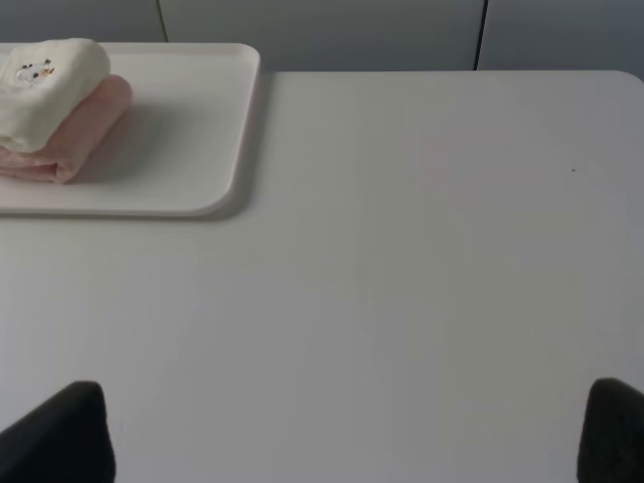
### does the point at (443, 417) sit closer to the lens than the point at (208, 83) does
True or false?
True

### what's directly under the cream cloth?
a folded pink cloth

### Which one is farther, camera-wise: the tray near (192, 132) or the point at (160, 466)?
The tray near (192, 132)

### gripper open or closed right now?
The gripper is open, with its two dark fingers wide apart.

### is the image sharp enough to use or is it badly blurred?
It's reasonably sharp, with clear edges and no heavy blur.

